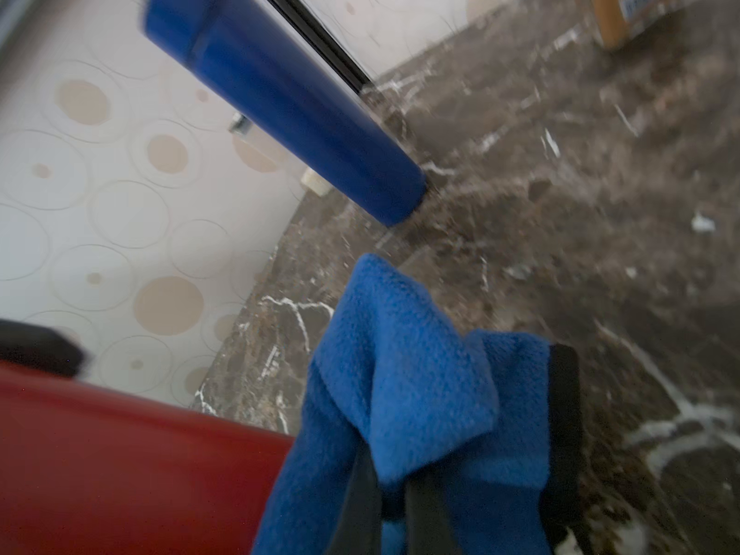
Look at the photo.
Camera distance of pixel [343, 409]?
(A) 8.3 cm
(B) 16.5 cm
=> A
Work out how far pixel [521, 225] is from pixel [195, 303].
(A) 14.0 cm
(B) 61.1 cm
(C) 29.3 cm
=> B
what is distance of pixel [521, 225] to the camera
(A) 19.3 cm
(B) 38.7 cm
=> A
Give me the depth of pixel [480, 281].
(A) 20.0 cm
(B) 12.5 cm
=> A
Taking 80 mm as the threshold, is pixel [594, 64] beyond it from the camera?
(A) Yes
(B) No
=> A
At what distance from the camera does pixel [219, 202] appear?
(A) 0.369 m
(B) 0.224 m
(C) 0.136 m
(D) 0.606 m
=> D
